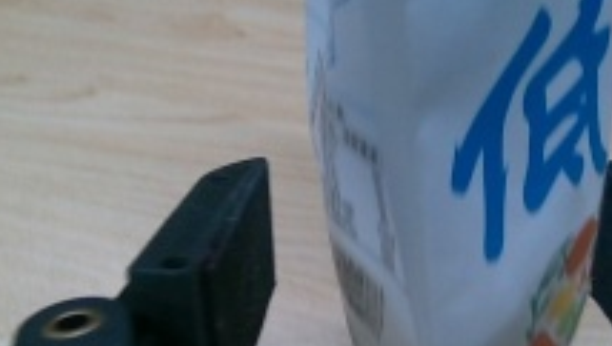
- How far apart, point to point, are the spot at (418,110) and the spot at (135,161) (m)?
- 0.201 metres
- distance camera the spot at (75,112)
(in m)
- 0.271 metres
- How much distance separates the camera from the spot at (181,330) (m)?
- 0.074 metres
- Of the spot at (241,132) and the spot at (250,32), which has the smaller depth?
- the spot at (241,132)
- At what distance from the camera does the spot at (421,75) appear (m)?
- 0.061 metres
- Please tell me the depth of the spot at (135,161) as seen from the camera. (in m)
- 0.249 metres
